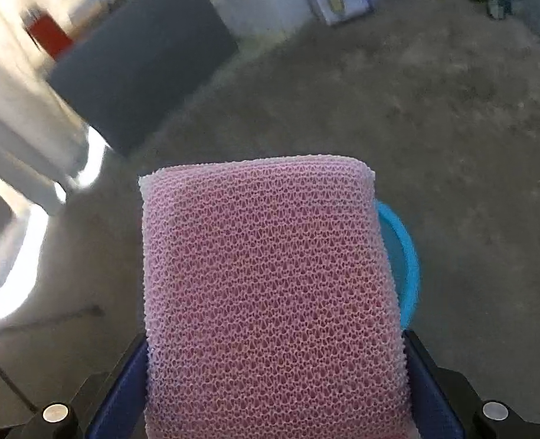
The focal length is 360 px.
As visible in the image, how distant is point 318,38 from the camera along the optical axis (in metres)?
1.06

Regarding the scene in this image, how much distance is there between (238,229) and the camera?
0.10 m

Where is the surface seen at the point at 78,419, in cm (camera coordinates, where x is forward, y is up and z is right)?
(6.6, -4.4, -4.4)

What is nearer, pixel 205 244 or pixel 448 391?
pixel 448 391

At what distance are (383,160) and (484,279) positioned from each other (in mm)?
318

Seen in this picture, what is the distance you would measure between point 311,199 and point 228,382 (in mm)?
55

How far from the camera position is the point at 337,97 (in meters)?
0.87

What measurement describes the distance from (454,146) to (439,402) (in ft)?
2.35

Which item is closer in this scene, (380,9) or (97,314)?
(97,314)

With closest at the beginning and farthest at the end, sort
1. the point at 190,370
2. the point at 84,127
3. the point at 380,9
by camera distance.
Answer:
1. the point at 190,370
2. the point at 380,9
3. the point at 84,127

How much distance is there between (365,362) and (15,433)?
9.0cm

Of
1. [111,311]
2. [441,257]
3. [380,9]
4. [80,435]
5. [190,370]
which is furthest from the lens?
[380,9]

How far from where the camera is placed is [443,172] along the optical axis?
65.1 cm

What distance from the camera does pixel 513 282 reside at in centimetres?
49.5

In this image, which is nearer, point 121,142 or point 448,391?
point 448,391

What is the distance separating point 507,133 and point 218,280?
2.543 ft

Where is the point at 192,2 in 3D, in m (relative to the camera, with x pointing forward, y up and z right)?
(0.981, 0.682, -0.243)

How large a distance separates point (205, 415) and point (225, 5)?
1349mm

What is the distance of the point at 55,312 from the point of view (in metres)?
0.85

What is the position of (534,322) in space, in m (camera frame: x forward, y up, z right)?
(0.448, -0.153, 0.419)

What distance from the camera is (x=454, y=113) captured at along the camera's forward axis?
0.72 metres

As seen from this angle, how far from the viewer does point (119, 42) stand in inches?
35.58

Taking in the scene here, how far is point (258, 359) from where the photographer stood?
0.09 metres
